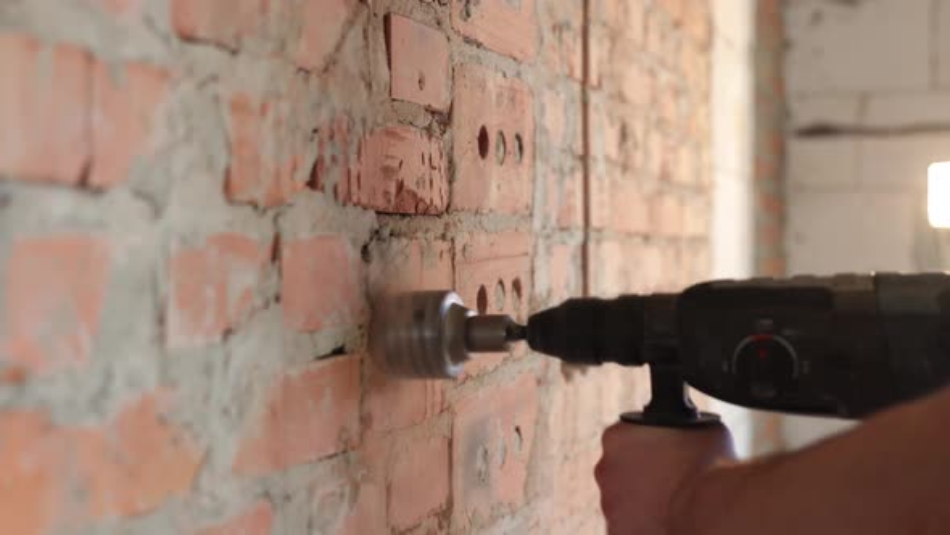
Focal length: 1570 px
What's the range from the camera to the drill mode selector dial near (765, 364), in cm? ~101.7 centimeters.
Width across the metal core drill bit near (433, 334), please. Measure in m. ~0.059 meters.
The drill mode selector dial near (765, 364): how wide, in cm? ~4.3 centimeters.
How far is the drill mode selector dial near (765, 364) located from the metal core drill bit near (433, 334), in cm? ~23.2 centimeters.
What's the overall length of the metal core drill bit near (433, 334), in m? ~0.110 meters.
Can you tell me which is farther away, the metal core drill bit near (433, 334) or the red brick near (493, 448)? The red brick.
